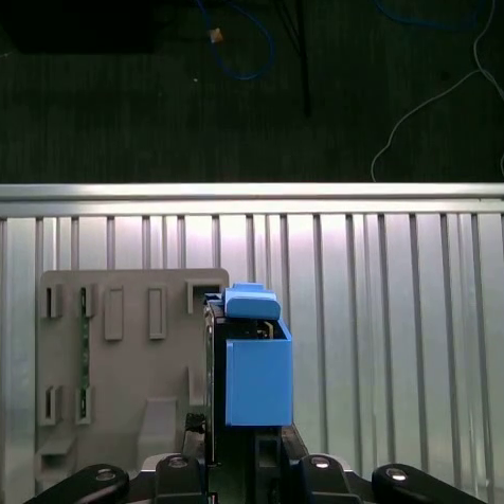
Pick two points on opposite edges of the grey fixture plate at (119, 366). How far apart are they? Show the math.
Physical span ≈ 21.5 cm
Edges: (131, 270), (131, 468)
Span in pixels = 468 - 270 = 198 px
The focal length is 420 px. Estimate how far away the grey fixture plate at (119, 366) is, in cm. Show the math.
Distance from the camera = focal length × physical span / span in pixels = 420 × 21.5 / 198 = 45.6 cm
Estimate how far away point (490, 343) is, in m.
0.501
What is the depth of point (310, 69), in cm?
134.0
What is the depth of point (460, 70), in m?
1.389
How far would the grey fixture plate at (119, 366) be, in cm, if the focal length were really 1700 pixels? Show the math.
Distance from the camera = focal length × physical span / span in pixels = 1700 × 21.5 / 198 = 184.6 cm
